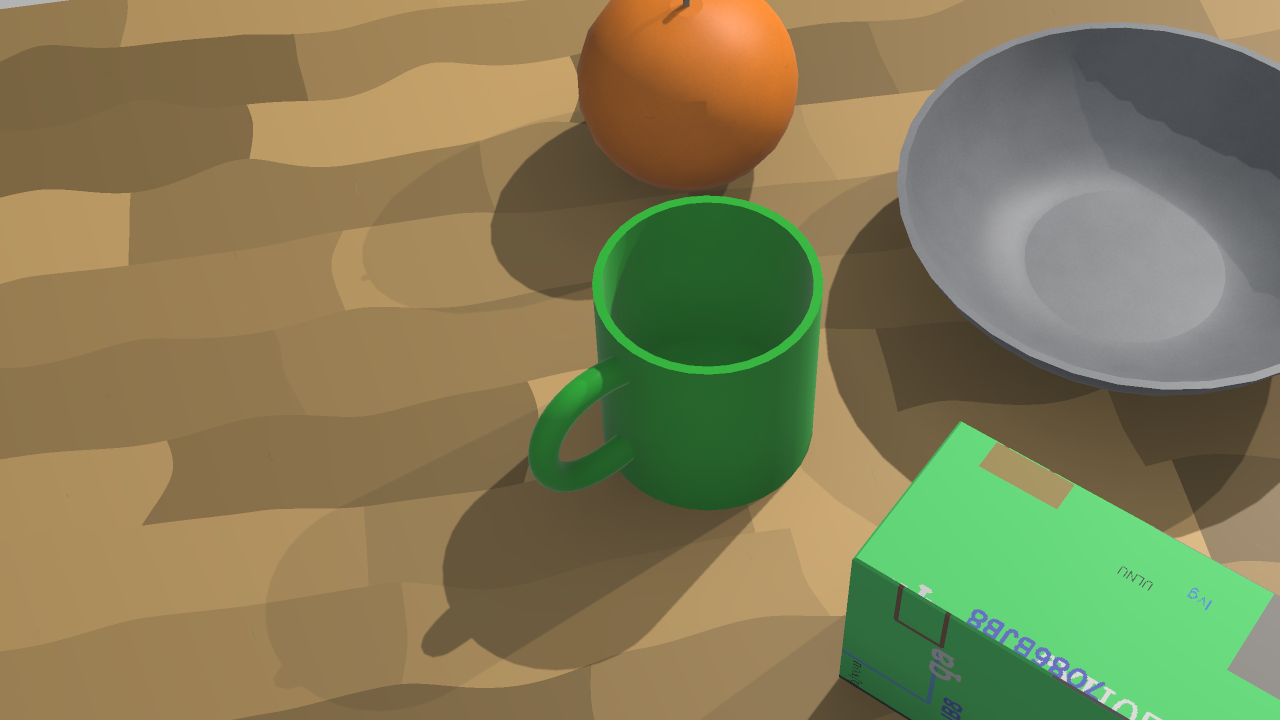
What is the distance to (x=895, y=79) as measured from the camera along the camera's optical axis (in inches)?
30.37

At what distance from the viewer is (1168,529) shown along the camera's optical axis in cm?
64.3

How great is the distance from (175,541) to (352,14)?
0.840ft

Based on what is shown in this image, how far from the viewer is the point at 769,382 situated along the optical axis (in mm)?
603

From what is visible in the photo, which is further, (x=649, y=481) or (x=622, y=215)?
(x=622, y=215)

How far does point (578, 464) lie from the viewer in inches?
24.90

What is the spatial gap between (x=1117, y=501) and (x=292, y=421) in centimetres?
28.3

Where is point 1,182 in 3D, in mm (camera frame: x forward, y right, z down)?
(751, -246, -68)

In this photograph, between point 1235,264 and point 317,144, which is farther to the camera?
point 317,144

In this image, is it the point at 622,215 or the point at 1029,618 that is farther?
the point at 622,215

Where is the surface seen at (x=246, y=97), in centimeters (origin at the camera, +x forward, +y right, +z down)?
(77.5, -15.6, -10.4)

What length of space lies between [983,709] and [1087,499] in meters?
0.068

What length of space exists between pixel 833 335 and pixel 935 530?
148mm

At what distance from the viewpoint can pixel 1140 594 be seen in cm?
54.6

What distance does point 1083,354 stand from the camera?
0.681 metres

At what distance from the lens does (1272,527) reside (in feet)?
2.107

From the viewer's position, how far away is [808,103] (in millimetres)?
765
